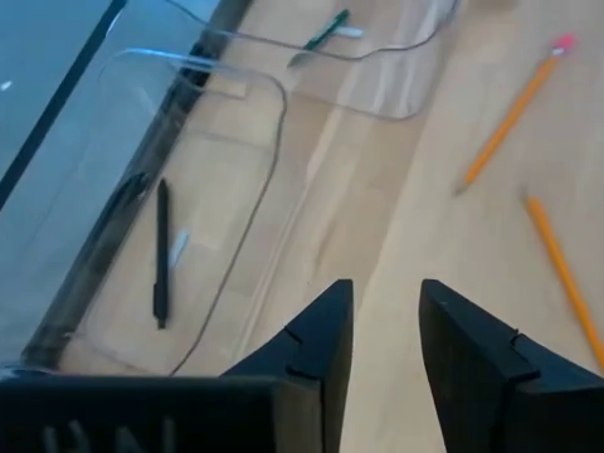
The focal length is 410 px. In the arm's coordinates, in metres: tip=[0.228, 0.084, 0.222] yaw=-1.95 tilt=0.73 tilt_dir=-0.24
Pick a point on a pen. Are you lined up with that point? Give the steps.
Pen: at (161, 252)
Where the gripper would land, going straight down: (399, 361)
Error right in the picture ≈ -0.214 m
Error up in the picture ≈ 0.098 m
Picture right, in the arm's axes = (cos(yaw), sin(yaw)) = (cos(-1.95), sin(-1.95)) = (-0.370, -0.929)
Picture up, in the arm's axes = (-sin(yaw), cos(yaw)) = (0.929, -0.370)
Move = error right × picture right + error up × picture up = -0.214 × (-0.370, -0.929) + 0.098 × (0.929, -0.370) = (0.170, 0.163) m
Goal = tip + move = (0.228, 0.084) + (0.170, 0.163) = (0.398, 0.247) m
Distance to move = √(0.170² + 0.163²) = 0.236 m
Lined up (within 0.02 m)? 0.236 ≥ 0.02, so no
